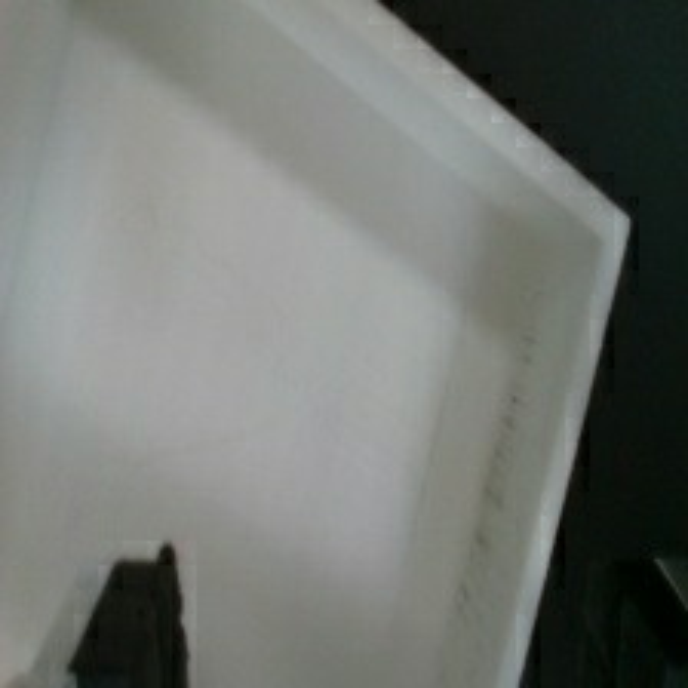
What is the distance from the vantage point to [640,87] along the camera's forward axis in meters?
0.204

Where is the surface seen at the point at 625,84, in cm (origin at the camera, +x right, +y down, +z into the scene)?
(11.5, -6.0, 20.3)

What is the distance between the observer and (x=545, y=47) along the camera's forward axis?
19.9cm

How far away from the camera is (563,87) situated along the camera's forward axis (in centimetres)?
20.1

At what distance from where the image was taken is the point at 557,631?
215 mm

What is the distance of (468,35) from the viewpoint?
195 millimetres

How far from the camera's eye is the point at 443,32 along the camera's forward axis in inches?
7.63

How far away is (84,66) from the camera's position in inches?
6.95

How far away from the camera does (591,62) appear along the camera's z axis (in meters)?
0.201

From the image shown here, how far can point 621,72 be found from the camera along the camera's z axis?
0.666 ft
